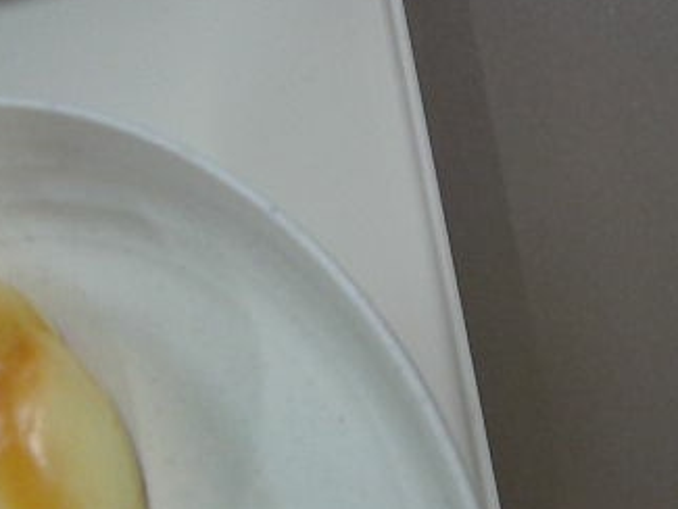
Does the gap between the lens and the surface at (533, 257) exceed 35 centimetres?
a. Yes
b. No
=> b. No
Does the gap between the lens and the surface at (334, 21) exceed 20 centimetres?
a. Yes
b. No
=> a. Yes
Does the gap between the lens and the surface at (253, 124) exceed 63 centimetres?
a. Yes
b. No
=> b. No
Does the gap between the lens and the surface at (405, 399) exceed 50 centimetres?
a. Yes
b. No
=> b. No
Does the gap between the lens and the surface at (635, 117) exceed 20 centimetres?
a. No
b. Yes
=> b. Yes
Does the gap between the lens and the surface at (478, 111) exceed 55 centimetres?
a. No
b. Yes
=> a. No
